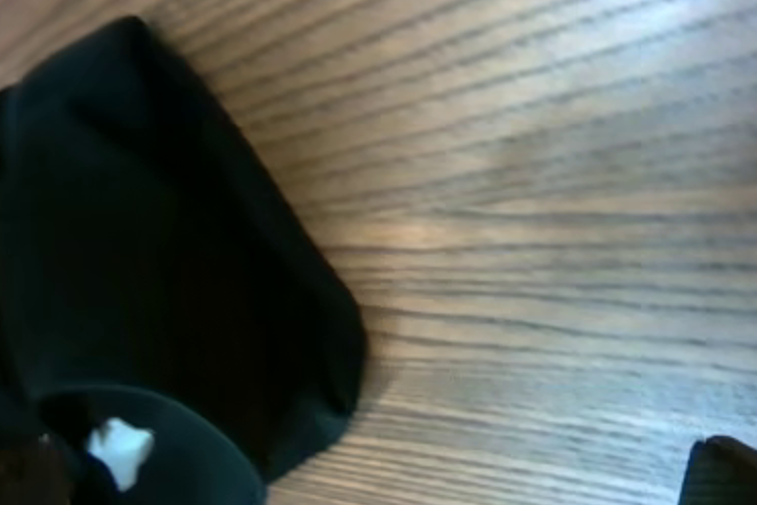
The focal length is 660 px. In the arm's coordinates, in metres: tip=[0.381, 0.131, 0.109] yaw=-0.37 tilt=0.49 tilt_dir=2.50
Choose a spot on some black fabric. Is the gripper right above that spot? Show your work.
Black fabric: at (133, 294)
Going straight down, the gripper lands at: (558, 242)
Error right in the image ≈ -0.112 m
Error up in the image ≈ -0.018 m
Image right, in the arm's axes = (cos(yaw), sin(yaw)) = (cos(-0.37), sin(-0.37)) = (0.932, -0.362)
Image up, in the arm's axes = (-sin(yaw), cos(yaw)) = (0.362, 0.932)
Move = error right · image right + error up · image up = -0.112 · (0.932, -0.362) + (-0.018) · (0.362, 0.932) = (-0.111, 0.024) m
Target = tip + move = (0.381, 0.131) + (-0.111, 0.024) = (0.270, 0.155) m
Length of the move = √((-0.111)² + 0.024²) = 0.114 m
Lined up (within 0.02 m)? 0.114 ≥ 0.02, so no
